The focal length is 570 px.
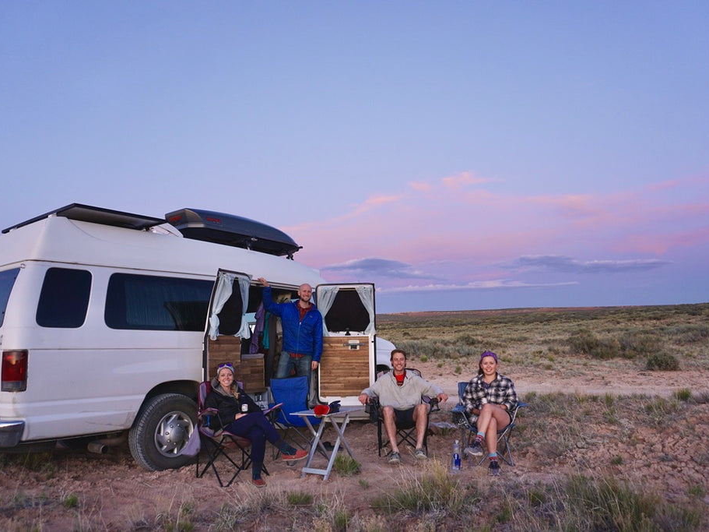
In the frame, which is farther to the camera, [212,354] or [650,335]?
[650,335]

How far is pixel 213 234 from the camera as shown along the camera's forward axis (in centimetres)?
755

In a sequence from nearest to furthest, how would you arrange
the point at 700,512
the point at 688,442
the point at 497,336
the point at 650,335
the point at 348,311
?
the point at 700,512 < the point at 688,442 < the point at 348,311 < the point at 650,335 < the point at 497,336

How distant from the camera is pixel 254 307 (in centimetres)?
812

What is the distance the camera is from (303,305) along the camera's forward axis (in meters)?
7.56

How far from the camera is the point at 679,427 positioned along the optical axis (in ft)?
20.2

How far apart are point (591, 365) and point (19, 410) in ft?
48.6

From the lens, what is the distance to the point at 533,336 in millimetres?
28843

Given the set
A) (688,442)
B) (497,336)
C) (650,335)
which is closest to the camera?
(688,442)

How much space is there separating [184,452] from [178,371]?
0.95m

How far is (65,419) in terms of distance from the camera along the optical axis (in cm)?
506

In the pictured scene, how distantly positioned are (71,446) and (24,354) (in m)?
1.42

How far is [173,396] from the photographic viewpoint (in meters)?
5.99

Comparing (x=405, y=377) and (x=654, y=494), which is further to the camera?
(x=405, y=377)

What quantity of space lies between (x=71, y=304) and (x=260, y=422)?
214cm

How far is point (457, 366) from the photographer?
55.5ft

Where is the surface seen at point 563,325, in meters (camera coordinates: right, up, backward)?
(14.11, -4.05, -38.04)

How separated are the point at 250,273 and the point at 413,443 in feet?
9.90

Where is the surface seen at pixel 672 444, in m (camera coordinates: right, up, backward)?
(3.26, -1.83, -5.79)

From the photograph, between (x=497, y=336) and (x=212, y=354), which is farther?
(x=497, y=336)

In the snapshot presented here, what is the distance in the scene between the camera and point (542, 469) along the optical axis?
5657 millimetres

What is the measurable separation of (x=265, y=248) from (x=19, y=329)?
408 cm

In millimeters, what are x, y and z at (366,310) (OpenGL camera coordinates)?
(172, -653, -8296)
